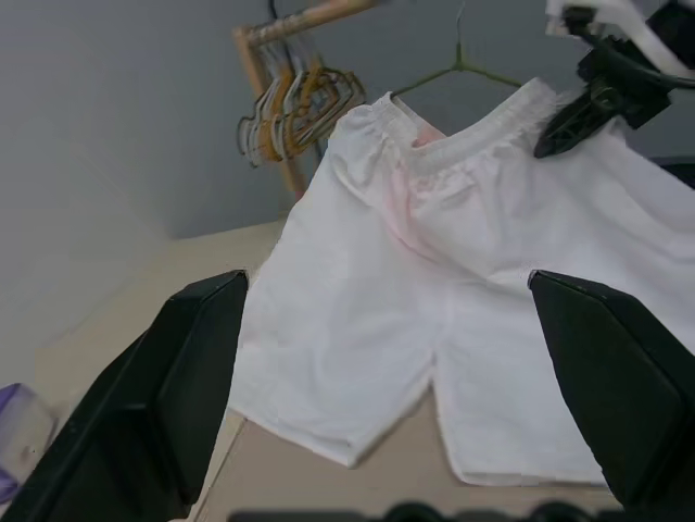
Along the camera's viewing axis, how much farther is pixel (611, 45) than pixel (180, 332) (cm)? Tell me briefly.
Close to 22.2 cm.
What's the distance from my viewpoint to pixel (569, 392) (cm)? Tell me briefly.
Approximately 8.8 cm.
I want to know how far pixel (180, 332) is from pixel (434, 307). [cm] Tell me briefly.
~34.9 cm
